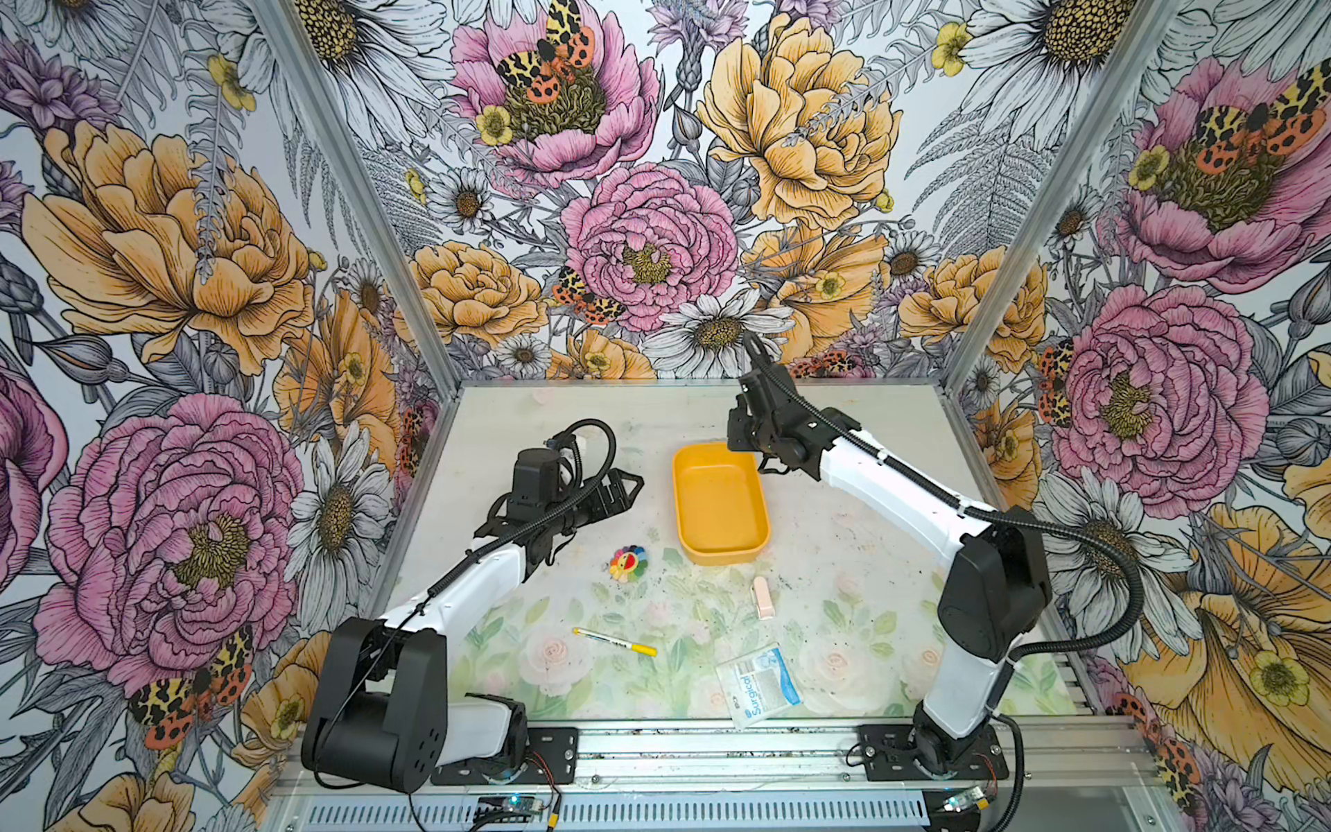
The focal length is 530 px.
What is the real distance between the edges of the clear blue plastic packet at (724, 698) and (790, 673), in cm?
11.0
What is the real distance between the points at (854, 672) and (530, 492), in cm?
57.9
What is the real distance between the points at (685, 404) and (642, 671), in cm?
58.7
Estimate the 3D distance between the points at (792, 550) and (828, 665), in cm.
20.7
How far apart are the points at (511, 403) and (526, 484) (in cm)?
57.9
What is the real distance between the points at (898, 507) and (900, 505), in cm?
0.6
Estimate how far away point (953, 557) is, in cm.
50.0
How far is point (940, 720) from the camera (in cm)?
64.3
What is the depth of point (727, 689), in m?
0.81
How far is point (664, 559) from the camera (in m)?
0.95
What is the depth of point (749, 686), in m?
0.81
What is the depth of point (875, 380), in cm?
128.6
